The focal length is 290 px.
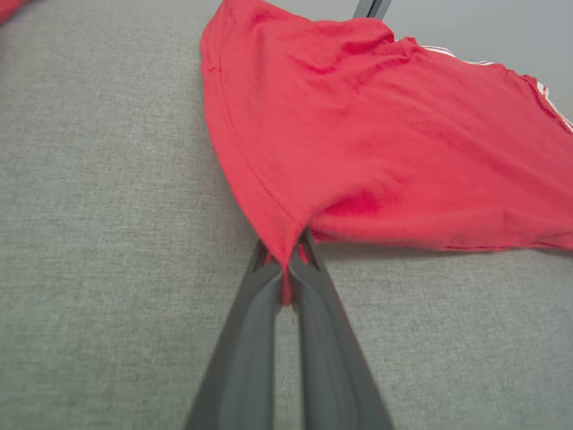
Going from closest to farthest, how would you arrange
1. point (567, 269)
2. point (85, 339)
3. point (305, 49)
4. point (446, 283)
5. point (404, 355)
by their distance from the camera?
1. point (85, 339)
2. point (404, 355)
3. point (446, 283)
4. point (567, 269)
5. point (305, 49)

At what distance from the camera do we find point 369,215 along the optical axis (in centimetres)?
17.0

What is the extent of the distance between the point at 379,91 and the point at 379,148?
7.3 centimetres

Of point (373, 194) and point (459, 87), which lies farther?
point (459, 87)

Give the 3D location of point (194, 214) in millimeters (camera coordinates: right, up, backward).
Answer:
(-48, 1, -154)

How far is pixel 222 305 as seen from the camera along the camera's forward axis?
0.136 metres

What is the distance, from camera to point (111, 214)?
14.5 cm

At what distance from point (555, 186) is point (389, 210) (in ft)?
0.533

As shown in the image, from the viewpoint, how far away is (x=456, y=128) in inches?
9.36

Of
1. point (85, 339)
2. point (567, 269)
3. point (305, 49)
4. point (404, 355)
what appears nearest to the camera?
point (85, 339)

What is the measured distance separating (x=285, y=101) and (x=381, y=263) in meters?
0.127

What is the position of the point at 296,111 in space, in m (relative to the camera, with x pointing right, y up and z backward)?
(0.007, 0.072, -0.202)

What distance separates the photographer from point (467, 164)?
8.85 inches

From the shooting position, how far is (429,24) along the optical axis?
0.597 m

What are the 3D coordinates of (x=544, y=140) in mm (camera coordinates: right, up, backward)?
(258, 75, -277)

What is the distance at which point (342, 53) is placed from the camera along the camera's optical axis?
27.2cm

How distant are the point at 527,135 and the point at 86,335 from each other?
1.226 feet

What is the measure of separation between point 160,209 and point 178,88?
101 mm

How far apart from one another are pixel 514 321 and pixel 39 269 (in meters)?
0.247

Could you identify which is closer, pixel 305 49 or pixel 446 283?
pixel 446 283

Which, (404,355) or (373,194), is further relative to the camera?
(373,194)

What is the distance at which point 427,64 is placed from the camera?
0.306 metres

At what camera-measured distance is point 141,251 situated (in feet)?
0.458
